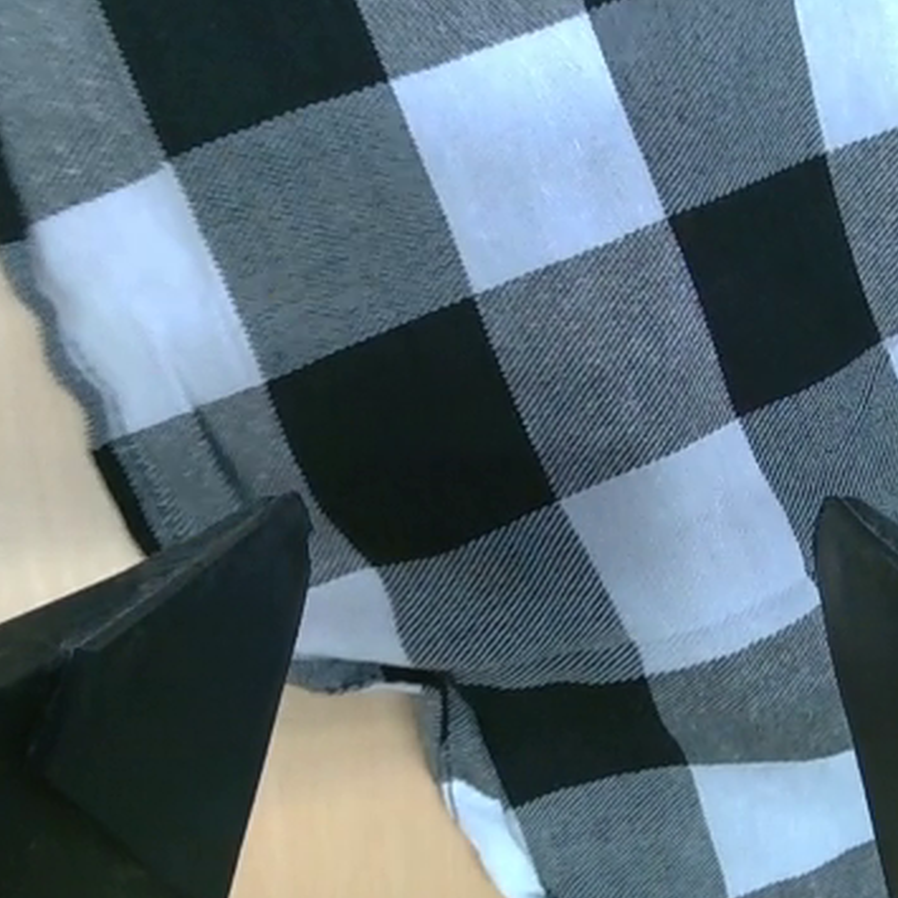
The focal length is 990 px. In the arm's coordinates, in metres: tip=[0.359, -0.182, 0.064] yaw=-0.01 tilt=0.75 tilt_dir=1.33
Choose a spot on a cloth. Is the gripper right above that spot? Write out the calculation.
Cloth: at (560, 180)
Where the gripper would land: (517, 450)
Offset right in the picture ≈ 0.009 m
Offset up in the picture ≈ 0.052 m
Picture right, in the arm's axes = (cos(yaw), sin(yaw)) = (cos(-0.01), sin(-0.01)) = (1.000, -0.010)
Picture up, in the arm's axes = (-sin(yaw), cos(yaw)) = (0.010, 1.000)
Move = offset right · picture right + offset up · picture up = 0.009 · (1.000, -0.010) + 0.052 · (0.010, 1.000) = (0.010, 0.052) m
Goal = tip + move = (0.359, -0.182) + (0.010, 0.052) = (0.369, -0.130) m
Distance to move = √(0.010² + 0.052²) = 0.053 m
Lined up (within 0.02 m)? 0.053 ≥ 0.02, so no
